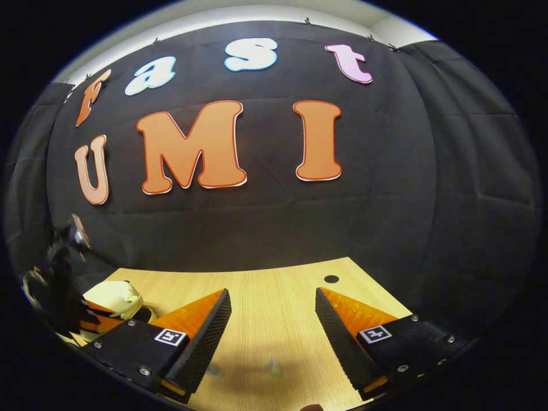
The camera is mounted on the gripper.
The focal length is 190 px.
- camera to the spot at pixel (257,138) distance pls
Measure in inches.
- 19.9 inches
- Does the camera see the spot at pixel (409,233) from a shorter distance than the spot at pixel (140,227)?
- no
- does the spot at pixel (183,93) sit closer to the lens than the spot at pixel (209,256) does
- yes
- Say whether the spot at pixel (399,206) sits closer to the lens than the spot at pixel (226,146) does.
- no
- Length of the straight line joining the spot at pixel (399,206) and the spot at pixel (183,93) in inches?
- 36.9 inches
